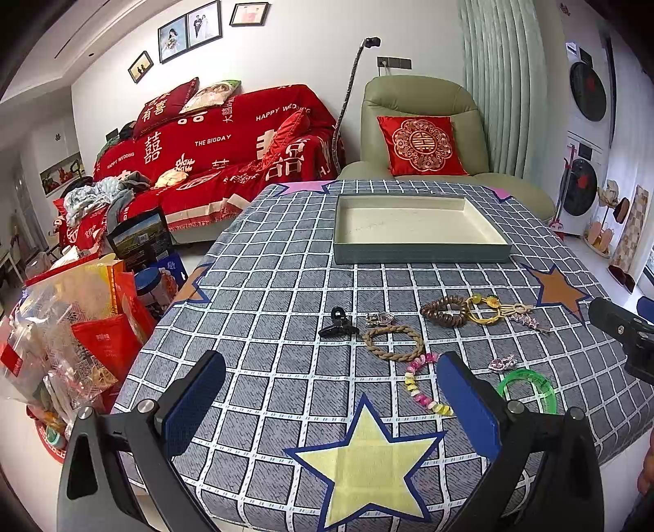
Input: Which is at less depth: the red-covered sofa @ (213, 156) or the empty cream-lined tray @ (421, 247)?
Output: empty cream-lined tray
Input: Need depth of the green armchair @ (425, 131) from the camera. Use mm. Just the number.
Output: 1058
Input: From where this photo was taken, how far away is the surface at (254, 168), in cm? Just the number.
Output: 125.2
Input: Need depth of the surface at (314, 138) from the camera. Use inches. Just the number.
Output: 40.9
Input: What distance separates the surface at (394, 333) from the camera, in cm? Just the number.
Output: 26.4
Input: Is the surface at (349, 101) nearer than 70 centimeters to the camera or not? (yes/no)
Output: no
